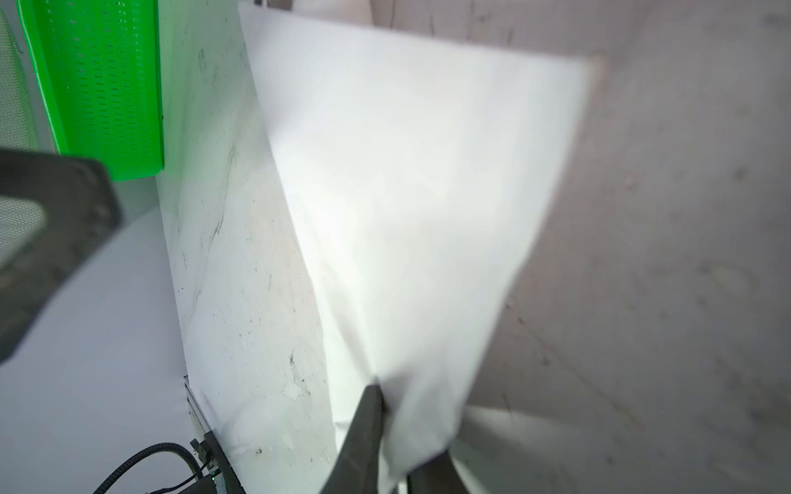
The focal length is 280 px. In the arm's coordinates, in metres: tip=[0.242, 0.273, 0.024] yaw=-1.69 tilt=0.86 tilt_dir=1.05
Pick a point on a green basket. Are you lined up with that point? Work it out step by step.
Green basket: at (92, 40)
Spot straight below the gripper: (388, 397)
Offset right in the picture: about -0.381 m
Offset up in the picture: about 0.210 m
Picture right, in the arm's axes = (cos(yaw), sin(yaw)) = (cos(-1.69), sin(-1.69)) = (-0.119, -0.993)
Picture up, in the arm's axes = (-sin(yaw), cos(yaw)) = (0.993, -0.119)
Move = offset right * picture right + offset up * picture up = -0.381 * (-0.119, -0.993) + 0.210 * (0.993, -0.119) = (0.254, 0.353) m
Goal = tip + move = (0.242, 0.273) + (0.254, 0.353) = (0.496, 0.626) m
Length of the move = sqrt(0.254^2 + 0.353^2) = 0.435 m
Lined up (within 0.02 m)? 0.435 >= 0.02, so no
